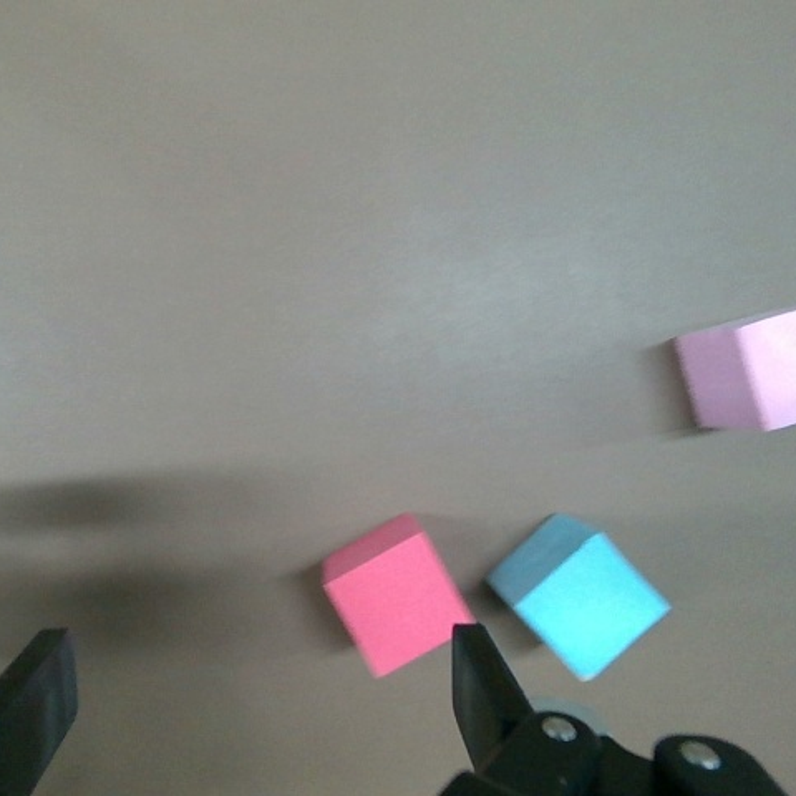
Tell me the along-axis distance from the gripper's tips to the pink block at [390, 587]. Round it. -> 18cm
Tell me the distance from the viewpoint to the small light blue foam cube at [566, 581]. Round it. -> 34cm
Compute the lateral displacement of the pink block at [390, 587] from the center of the fingertips. Round it. -> 6cm right
